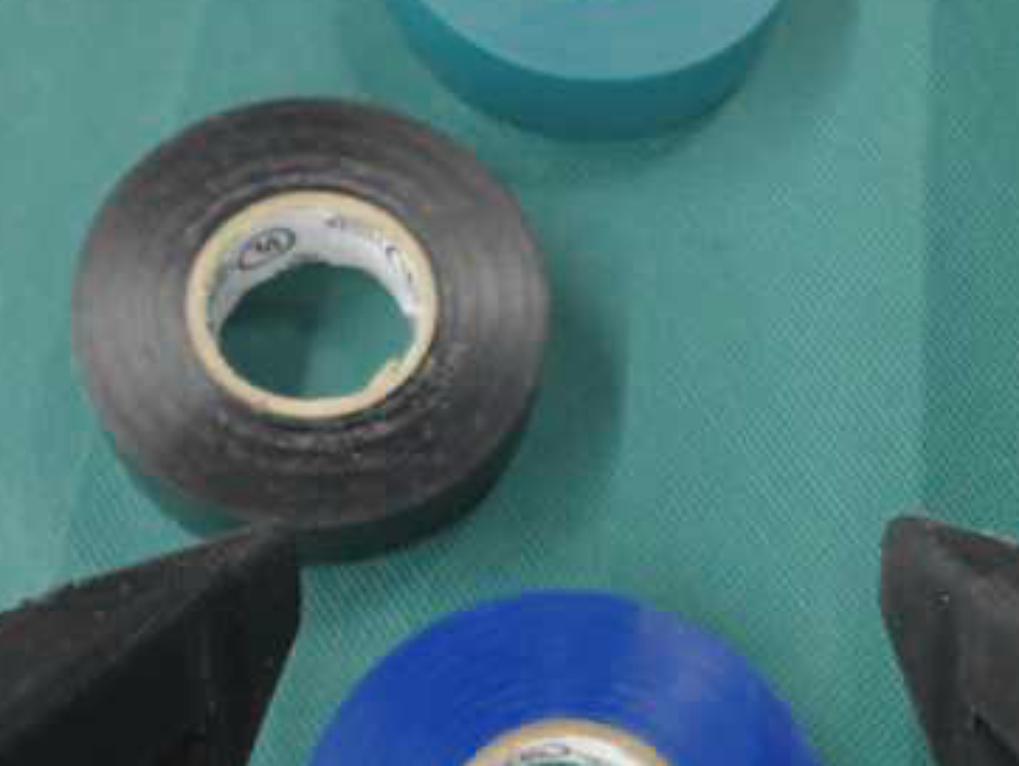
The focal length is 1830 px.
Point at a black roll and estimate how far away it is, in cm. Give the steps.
Pixel: (268, 187)
Edge pixels: (86, 249), (533, 395)
Apparent size = sqrt((533 - 86)**2 + (395 - 249)**2) = 470 px
Physical size ~ 6.9 cm
Depth = focal length * physical size / apparent size = 1830 * 6.9 / 470 = 26.9 cm
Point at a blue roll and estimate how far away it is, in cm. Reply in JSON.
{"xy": [589, 680], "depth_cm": 25.4}
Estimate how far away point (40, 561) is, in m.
0.271
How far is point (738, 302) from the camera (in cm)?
29.6
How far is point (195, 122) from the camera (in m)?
0.276
